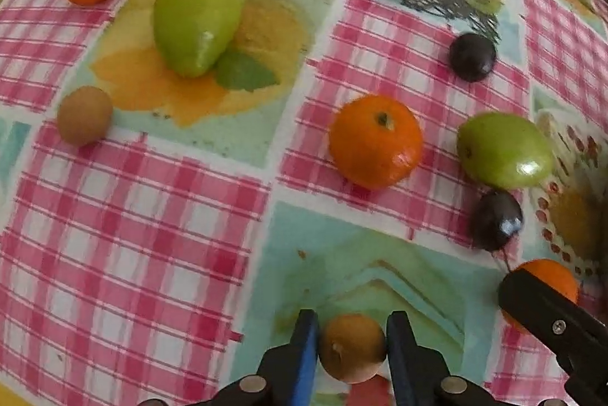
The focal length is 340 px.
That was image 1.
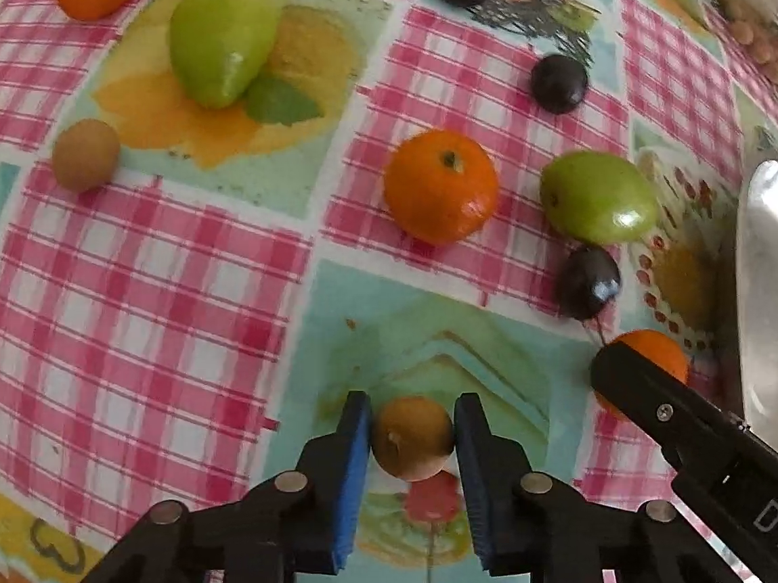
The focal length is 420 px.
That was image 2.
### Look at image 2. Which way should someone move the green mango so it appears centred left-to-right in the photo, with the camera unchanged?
right

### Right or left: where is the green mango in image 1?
left

